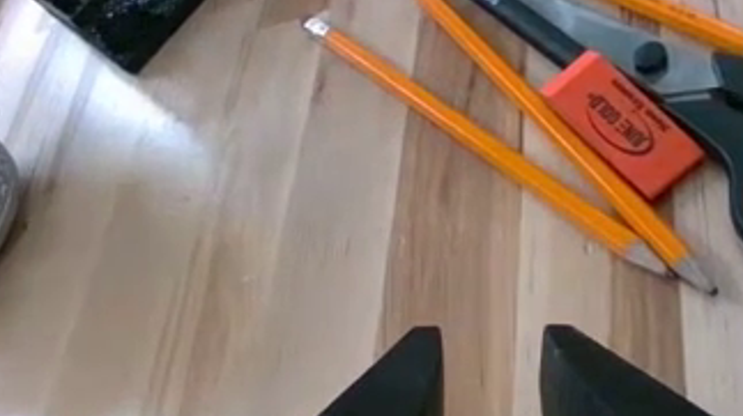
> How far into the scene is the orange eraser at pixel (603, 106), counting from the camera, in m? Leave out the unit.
0.215
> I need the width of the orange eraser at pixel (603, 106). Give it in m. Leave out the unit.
0.020
